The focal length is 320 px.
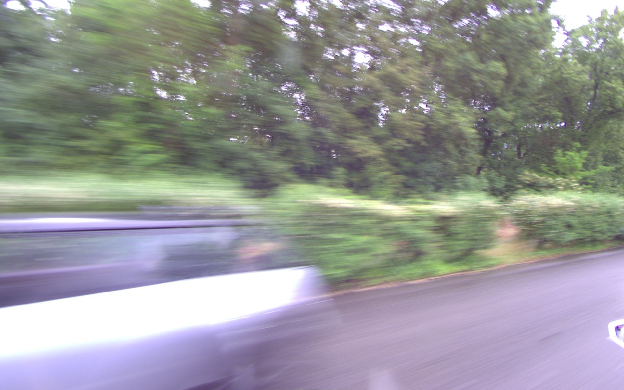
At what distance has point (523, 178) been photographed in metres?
22.2

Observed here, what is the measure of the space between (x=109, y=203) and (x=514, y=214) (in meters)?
9.86

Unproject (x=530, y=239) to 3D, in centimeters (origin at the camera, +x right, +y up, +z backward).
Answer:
(690, -129, -1020)

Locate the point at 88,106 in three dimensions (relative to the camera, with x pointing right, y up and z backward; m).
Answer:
(-6.81, 2.63, -9.67)

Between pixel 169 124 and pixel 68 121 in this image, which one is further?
pixel 169 124

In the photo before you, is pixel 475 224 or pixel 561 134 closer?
pixel 475 224

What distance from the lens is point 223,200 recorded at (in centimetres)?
453

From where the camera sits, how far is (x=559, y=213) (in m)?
9.61

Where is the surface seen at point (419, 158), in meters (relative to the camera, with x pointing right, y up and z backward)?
(6.65, 2.35, -20.23)

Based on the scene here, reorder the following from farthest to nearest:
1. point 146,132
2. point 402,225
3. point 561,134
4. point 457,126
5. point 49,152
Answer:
point 561,134, point 457,126, point 146,132, point 49,152, point 402,225

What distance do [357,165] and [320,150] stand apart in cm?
222

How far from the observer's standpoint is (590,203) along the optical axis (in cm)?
1069

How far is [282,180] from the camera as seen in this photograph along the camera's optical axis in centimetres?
1387

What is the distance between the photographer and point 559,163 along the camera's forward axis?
971 inches

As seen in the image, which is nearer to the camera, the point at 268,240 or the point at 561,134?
the point at 268,240

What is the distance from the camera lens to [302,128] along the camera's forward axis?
13.1m

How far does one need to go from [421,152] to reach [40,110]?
55.8 feet

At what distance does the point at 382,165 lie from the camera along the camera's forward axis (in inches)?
595

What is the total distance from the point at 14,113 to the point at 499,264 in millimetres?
13114

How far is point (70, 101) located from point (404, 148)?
49.9 feet

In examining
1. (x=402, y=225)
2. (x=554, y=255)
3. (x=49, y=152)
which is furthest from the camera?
(x=554, y=255)

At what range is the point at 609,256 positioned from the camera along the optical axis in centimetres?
894

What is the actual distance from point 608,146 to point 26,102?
4545 cm
